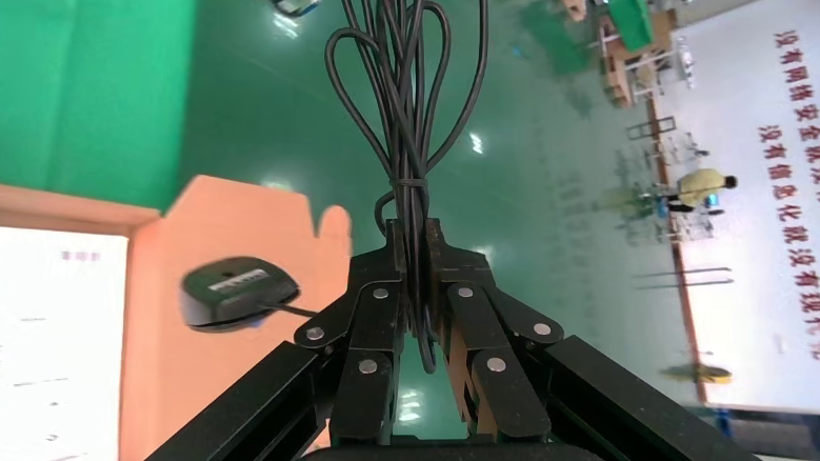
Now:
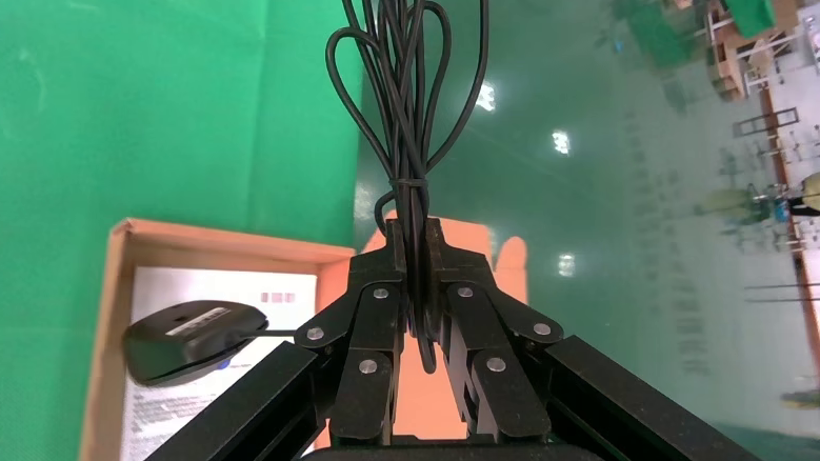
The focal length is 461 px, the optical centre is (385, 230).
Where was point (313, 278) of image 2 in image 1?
[124, 239]
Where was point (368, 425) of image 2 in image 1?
on the gripper
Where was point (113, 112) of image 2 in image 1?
out of view
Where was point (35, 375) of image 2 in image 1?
out of view
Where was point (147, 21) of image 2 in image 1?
out of view
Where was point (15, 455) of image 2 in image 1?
out of view
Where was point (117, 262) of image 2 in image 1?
out of view
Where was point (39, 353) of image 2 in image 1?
out of view
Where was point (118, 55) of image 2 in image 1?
out of view
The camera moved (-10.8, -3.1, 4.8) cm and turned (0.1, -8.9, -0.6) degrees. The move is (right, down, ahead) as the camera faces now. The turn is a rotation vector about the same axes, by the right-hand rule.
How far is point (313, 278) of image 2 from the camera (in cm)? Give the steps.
In image 1: (124, 239)
Lens distortion: small
Without the rotation = (124, 239) rotated by (-0.1, 8.9, 0.6) degrees = (211, 237)
Parallax in x = 211 - 313 = -102 px
Pixels from centre = 211 - 385 = -174 px
Depth = (focal length × move right - pixels from centre × move ahead) / parallax = (461 × (-10.8) - (-174) × 4.8) / (-102) = (-4978.8 - (-835.2)) / (-102) = -4143.6 / (-102) = 40.6 cm
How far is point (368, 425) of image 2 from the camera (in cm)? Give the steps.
In image 1: it moves with the camera, so can't triangulate
Depth ≈ 7.6 cm
